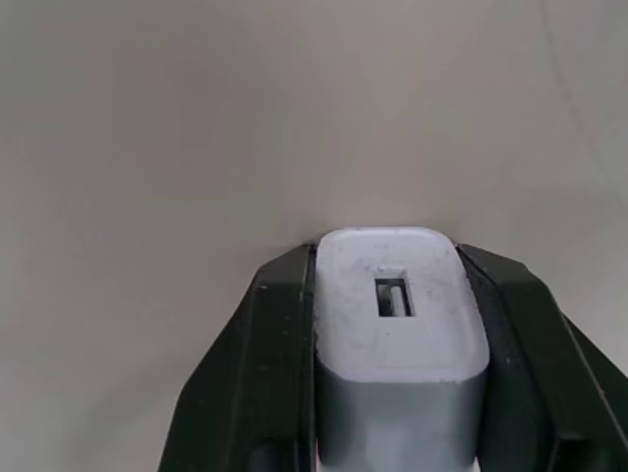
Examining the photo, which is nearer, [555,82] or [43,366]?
[555,82]

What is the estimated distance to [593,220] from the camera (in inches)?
4.00

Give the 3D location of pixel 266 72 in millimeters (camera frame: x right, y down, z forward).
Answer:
(-7, -24, 87)

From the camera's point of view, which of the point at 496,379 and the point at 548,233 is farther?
the point at 548,233

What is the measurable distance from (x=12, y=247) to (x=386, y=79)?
0.068m

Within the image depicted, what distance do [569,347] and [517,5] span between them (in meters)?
0.048

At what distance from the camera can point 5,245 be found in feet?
0.332

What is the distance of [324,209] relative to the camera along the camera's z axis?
0.316 feet

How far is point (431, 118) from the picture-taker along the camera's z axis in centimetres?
9.0

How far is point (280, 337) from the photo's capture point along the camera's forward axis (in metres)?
0.076

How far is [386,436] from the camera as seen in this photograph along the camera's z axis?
81mm

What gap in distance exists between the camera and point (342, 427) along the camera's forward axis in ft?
0.265

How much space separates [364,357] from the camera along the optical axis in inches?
3.13

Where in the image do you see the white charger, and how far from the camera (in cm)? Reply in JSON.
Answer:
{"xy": [393, 325], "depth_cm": 8.4}

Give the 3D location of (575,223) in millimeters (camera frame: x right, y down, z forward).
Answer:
(45, -2, 102)

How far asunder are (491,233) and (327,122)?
0.113 feet

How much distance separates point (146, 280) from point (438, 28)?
63mm
